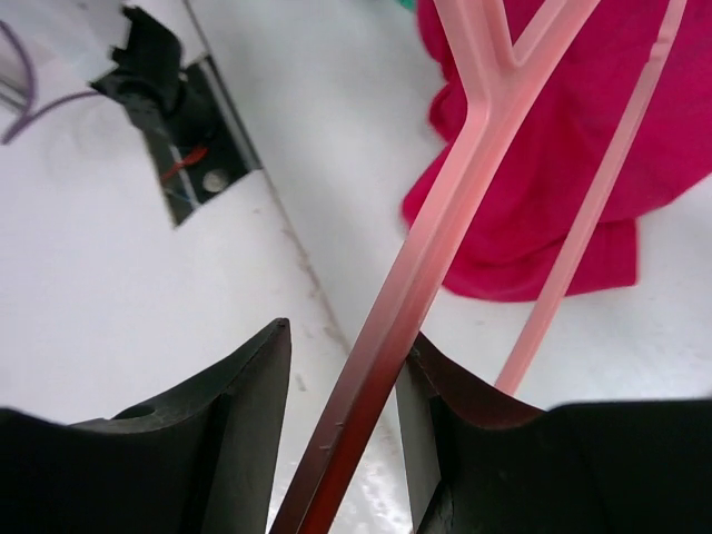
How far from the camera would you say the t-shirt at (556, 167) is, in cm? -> Somewhere near 35.5 cm.
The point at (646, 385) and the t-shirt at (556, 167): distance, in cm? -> Roughly 18.0 cm.
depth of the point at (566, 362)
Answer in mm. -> I'd say 346 mm.
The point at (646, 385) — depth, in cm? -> Roughly 32.4 cm.
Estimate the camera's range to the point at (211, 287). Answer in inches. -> Somewhere near 18.7 in.
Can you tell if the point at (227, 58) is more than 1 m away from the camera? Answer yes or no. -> No.
